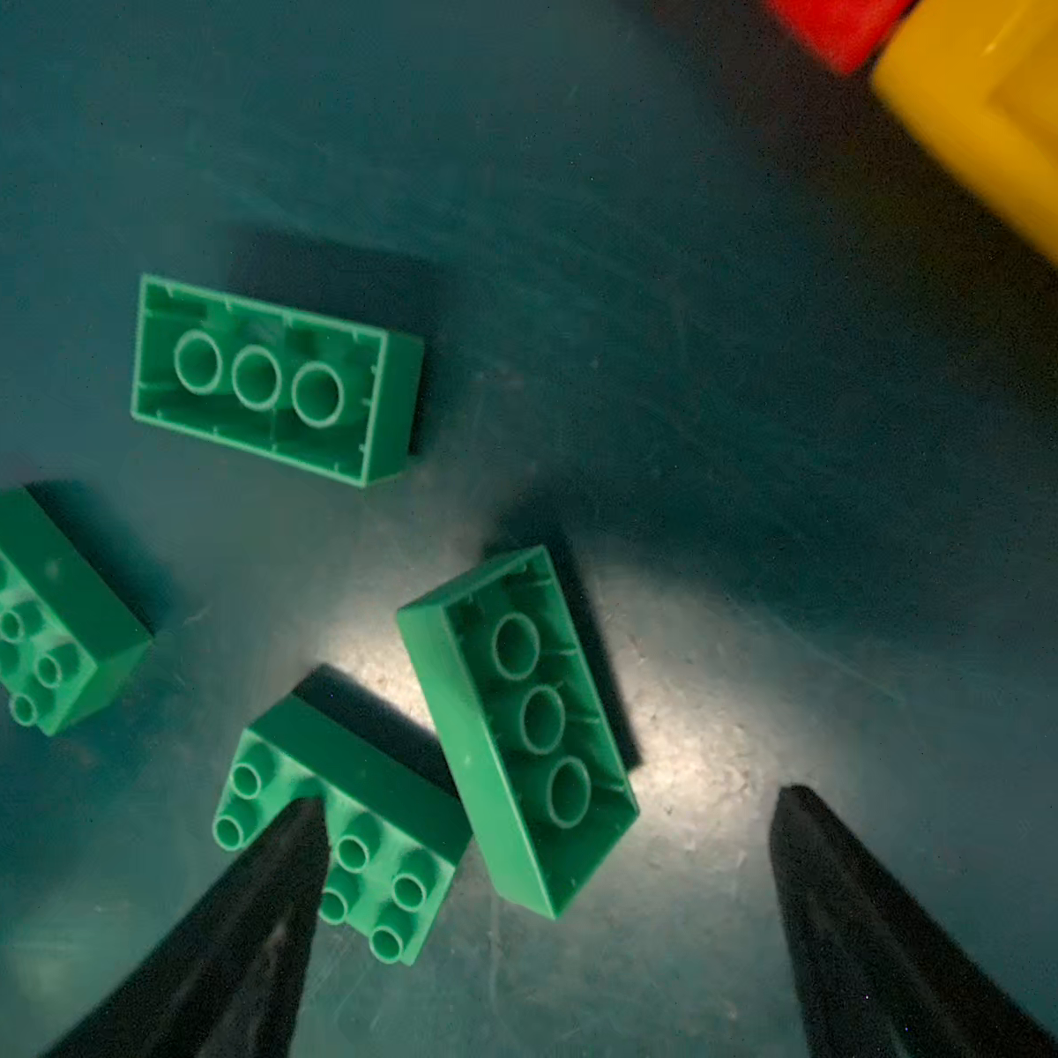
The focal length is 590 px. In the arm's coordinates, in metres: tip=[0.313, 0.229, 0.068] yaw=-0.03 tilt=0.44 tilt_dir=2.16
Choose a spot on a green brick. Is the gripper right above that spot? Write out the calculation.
Green brick: at (519, 723)
Where the gripper would land: (560, 722)
Error right in the picture ≈ -0.007 m
Error up in the picture ≈ 0.003 m
Picture right, in the arm's axes = (cos(yaw), sin(yaw)) = (cos(-0.03), sin(-0.03)) = (1.000, -0.030)
Picture up, in the arm's axes = (-sin(yaw), cos(yaw)) = (0.030, 1.000)
Move = error right × picture right + error up × picture up = -0.007 × (1.000, -0.030) + 0.003 × (0.030, 1.000) = (-0.007, 0.003) m
Goal = tip + move = (0.313, 0.229) + (-0.007, 0.003) = (0.306, 0.232) m
Distance to move = √((-0.007)² + 0.003²) = 0.008 m
Lined up (within 0.02 m)? 0.008 < 0.02, so yes
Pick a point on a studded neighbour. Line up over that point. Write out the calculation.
Studded neighbour: at (353, 769)
Where the gripper would land: (560, 722)
Error right in the picture ≈ -0.056 m
Error up in the picture ≈ -0.024 m
Picture right, in the arm's axes = (cos(yaw), sin(yaw)) = (cos(-0.03), sin(-0.03)) = (1.000, -0.030)
Picture up, in the arm's axes = (-sin(yaw), cos(yaw)) = (0.030, 1.000)
Move = error right × picture right + error up × picture up = -0.056 × (1.000, -0.030) + (-0.024) × (0.030, 1.000) = (-0.057, -0.022) m
Goal = tip + move = (0.313, 0.229) + (-0.057, -0.022) = (0.256, 0.207) m
Distance to move = √((-0.057)² + (-0.022)²) = 0.061 m
Already lined up (within 0.02 m)? 0.061 ≥ 0.02, so no
